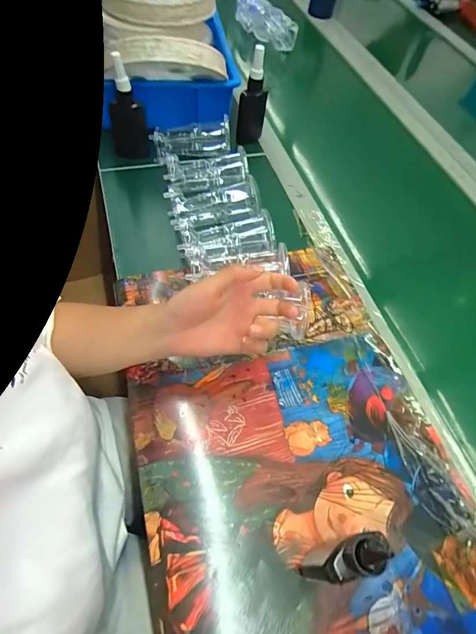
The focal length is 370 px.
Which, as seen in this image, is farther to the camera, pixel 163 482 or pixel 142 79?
pixel 142 79

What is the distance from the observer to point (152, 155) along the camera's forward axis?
64.4 centimetres

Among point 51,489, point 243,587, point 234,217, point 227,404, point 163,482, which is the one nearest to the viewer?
point 51,489

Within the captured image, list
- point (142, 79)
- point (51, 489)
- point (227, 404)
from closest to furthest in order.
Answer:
point (51, 489) → point (227, 404) → point (142, 79)

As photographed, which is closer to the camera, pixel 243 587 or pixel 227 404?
pixel 243 587

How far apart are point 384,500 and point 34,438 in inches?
13.41

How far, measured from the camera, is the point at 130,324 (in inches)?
15.43

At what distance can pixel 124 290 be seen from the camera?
498mm

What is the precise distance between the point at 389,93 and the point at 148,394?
0.883 metres

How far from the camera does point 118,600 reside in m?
0.441

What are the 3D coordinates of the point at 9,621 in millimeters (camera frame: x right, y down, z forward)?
(-135, 180, 221)

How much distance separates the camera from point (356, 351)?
48.2 centimetres

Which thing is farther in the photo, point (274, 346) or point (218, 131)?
point (218, 131)

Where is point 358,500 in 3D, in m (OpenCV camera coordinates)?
(0.125, 0.190, 0.387)

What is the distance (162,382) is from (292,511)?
19.5 centimetres

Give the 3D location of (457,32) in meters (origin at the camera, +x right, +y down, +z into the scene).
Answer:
(0.642, -0.833, 1.092)

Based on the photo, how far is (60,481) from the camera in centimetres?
30.7

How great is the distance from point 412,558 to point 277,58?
106.7 centimetres

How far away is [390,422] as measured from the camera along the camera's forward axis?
0.437m

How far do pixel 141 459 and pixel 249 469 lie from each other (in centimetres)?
11.4

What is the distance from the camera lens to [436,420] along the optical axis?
1.462ft

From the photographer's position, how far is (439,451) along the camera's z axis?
42.4 centimetres

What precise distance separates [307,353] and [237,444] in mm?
147
